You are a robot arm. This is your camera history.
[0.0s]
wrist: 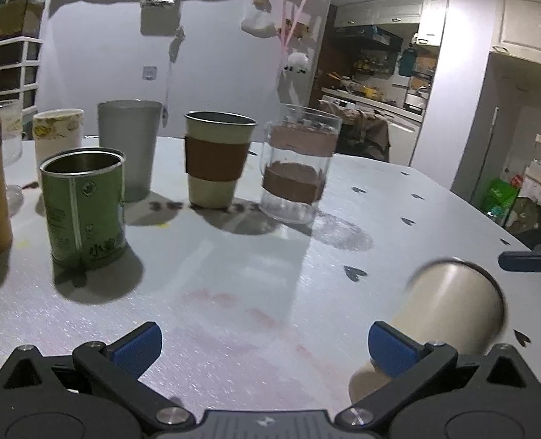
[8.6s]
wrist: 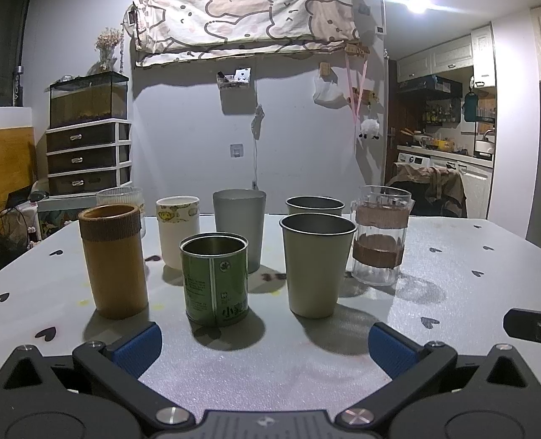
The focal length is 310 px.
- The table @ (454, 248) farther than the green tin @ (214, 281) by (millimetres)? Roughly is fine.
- 263 millimetres, approximately.
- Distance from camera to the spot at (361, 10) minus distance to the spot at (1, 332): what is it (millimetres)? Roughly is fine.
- Around 915 millimetres deeper.
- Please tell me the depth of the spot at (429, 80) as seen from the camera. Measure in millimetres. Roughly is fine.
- The camera is 2641 millimetres from the spot at (429, 80).
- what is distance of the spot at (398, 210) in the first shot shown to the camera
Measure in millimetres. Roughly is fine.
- Depth: 492 millimetres.
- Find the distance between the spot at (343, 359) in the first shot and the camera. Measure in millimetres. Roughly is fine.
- About 195 millimetres.
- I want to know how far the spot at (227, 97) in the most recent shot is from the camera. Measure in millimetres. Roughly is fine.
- Around 1262 millimetres.
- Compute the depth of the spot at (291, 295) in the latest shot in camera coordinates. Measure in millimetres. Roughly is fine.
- Close to 347 millimetres.
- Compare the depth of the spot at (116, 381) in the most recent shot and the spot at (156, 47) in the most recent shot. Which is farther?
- Looks like the spot at (156, 47) in the most recent shot.
